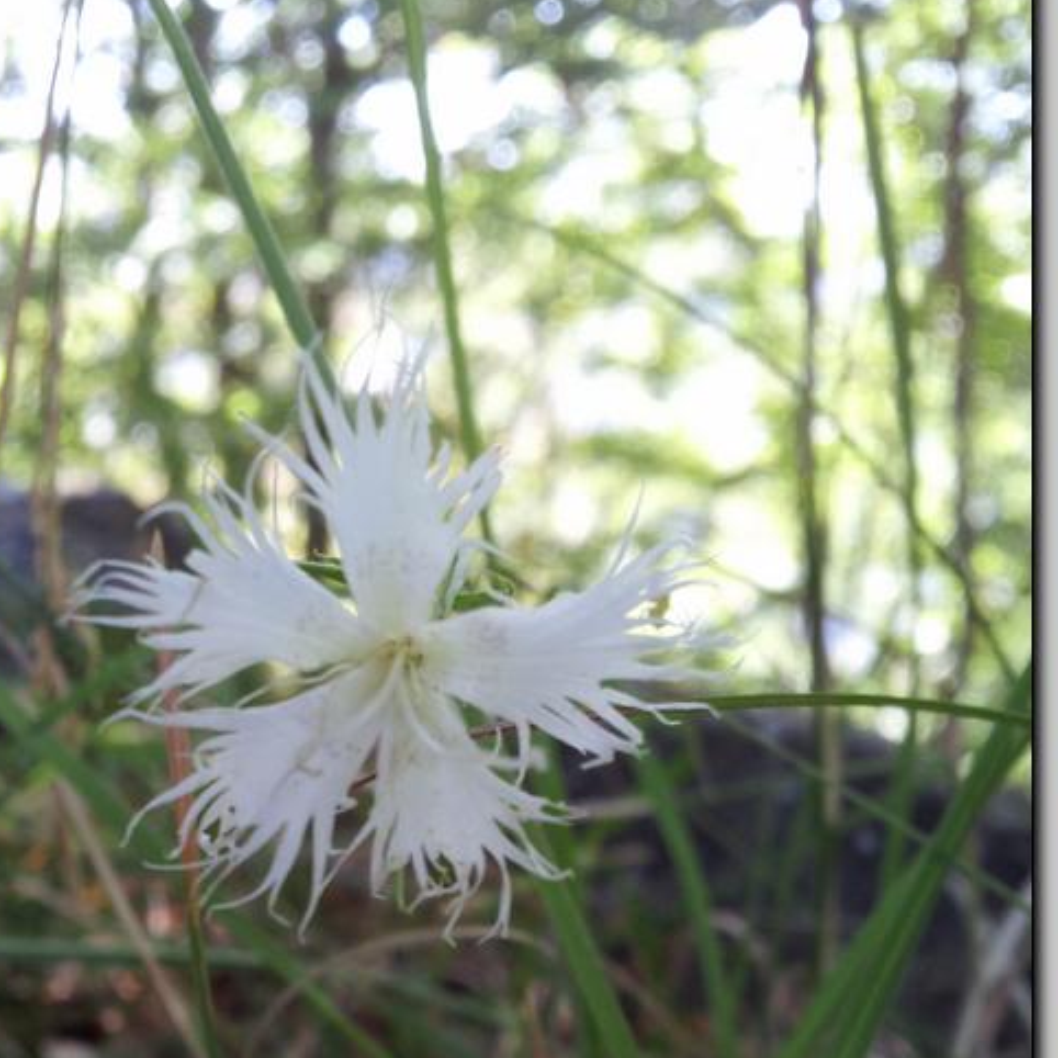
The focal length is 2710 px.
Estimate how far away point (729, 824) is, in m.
0.397
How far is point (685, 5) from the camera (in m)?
0.297
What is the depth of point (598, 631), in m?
0.171
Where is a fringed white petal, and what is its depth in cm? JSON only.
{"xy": [224, 604], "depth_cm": 17.1}
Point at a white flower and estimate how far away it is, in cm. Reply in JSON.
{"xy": [380, 663], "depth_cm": 17.1}
